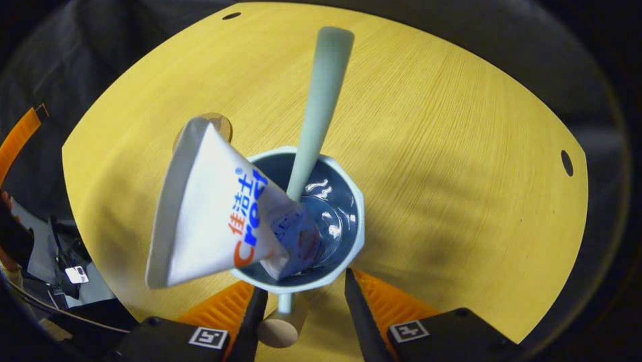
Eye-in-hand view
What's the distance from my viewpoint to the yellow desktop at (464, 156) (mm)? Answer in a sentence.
Along the camera's viewing axis, the yellow desktop at (464, 156) is 212 mm out.
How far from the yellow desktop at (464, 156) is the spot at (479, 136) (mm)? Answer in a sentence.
Measured point to point, the spot at (479, 136) and the yellow desktop at (464, 156) are 53 mm apart.
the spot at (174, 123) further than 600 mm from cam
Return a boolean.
false
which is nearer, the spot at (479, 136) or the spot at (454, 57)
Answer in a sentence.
Of the spot at (479, 136) and the spot at (454, 57), the lower depth value goes to the spot at (479, 136).
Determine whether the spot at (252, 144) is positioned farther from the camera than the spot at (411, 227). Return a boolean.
true
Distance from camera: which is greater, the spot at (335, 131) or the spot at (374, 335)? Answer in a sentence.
Between the spot at (335, 131) and the spot at (374, 335), the more distant from the lens is the spot at (335, 131).
